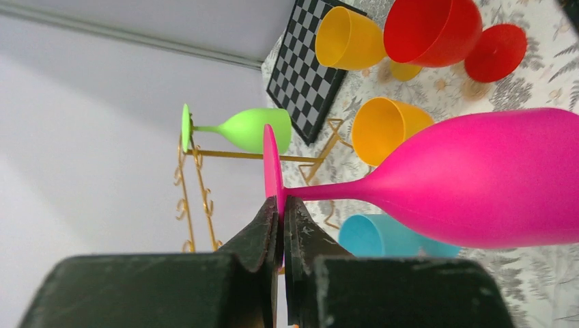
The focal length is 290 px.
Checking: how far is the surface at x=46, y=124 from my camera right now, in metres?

0.674 metres

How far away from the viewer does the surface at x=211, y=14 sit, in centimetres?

82.6 centimetres

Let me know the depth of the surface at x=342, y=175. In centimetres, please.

64.9 centimetres

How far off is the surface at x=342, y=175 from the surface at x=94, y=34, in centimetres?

77.7 centimetres

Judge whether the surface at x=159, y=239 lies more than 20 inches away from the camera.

yes

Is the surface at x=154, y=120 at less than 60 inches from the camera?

yes

